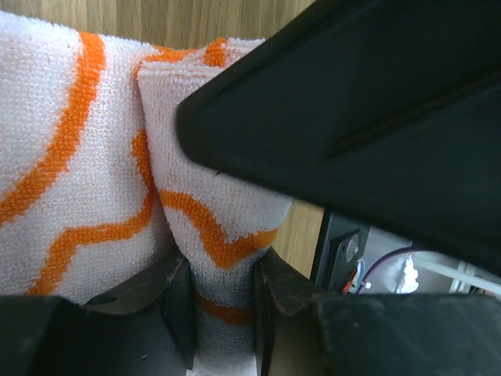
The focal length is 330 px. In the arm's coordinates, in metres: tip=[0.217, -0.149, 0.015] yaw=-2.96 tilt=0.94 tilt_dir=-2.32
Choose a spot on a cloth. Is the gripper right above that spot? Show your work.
Cloth: pixel (78, 205)
Going straight down, the gripper lands at: (208, 229)
Error right in the image ≈ -0.057 m
Error up in the image ≈ 0.031 m
Image right, in the arm's axes = (cos(yaw), sin(yaw)) = (cos(-2.96), sin(-2.96)) = (-0.984, -0.181)
Image up, in the arm's axes = (-sin(yaw), cos(yaw)) = (0.181, -0.984)
Move = error right × image right + error up × image up = -0.057 × (-0.984, -0.181) + 0.031 × (0.181, -0.984) = (0.062, -0.020) m
New position = tip + move = (0.217, -0.149) + (0.062, -0.020) = (0.279, -0.169) m
Length of the move = √(0.062² + (-0.020)²) = 0.065 m
Lined up (within 0.02 m)? 0.065 ≥ 0.02, so no
